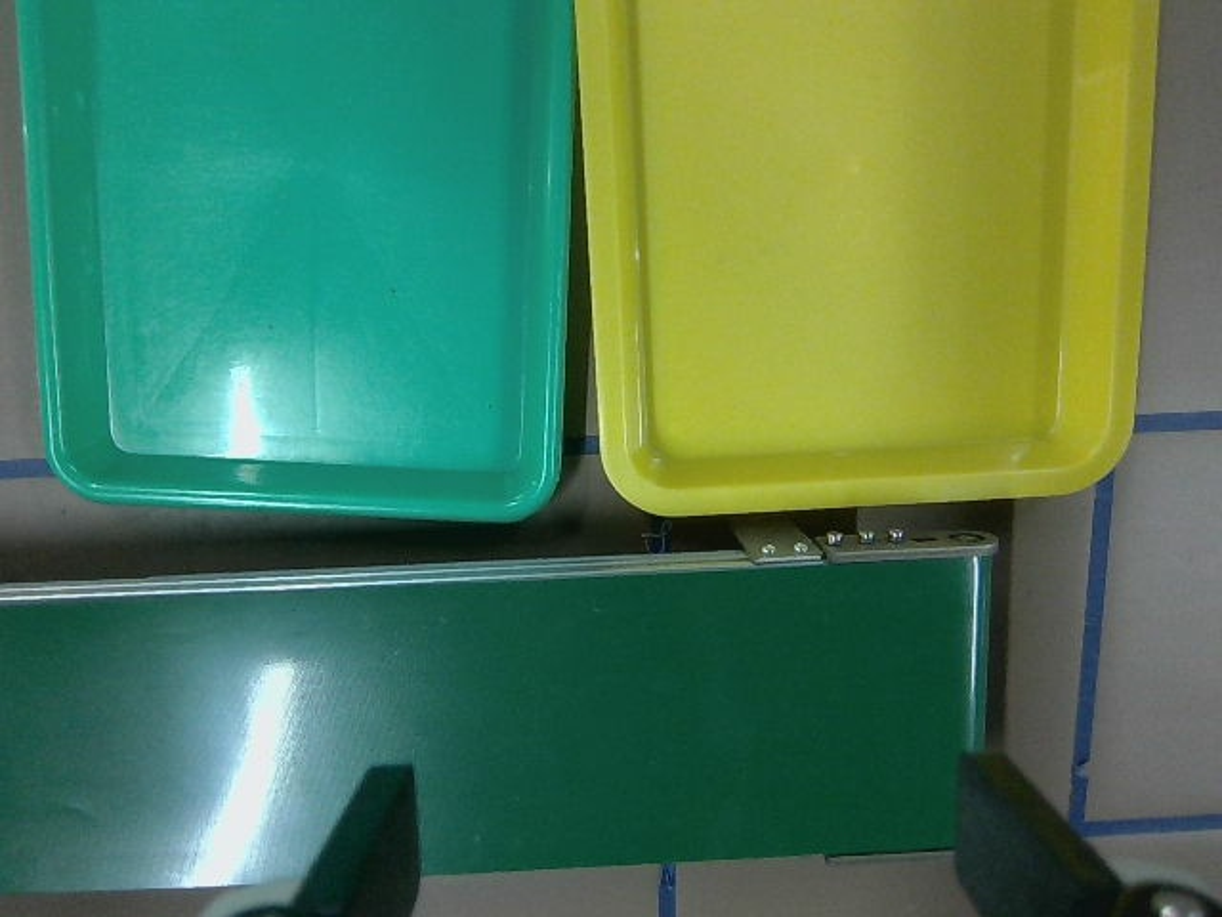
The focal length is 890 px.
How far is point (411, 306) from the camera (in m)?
0.444
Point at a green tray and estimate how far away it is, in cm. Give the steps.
Pixel: (298, 205)
Endpoints: (35, 259), (566, 259)
Apparent size = 566 - 35 = 531 px
Real size ≈ 24.9 cm
Depth = focal length * real size / apparent size = 890 * 24.9 / 531 = 41.7 cm
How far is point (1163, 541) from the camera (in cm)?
48.0
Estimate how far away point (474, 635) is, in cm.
40.8
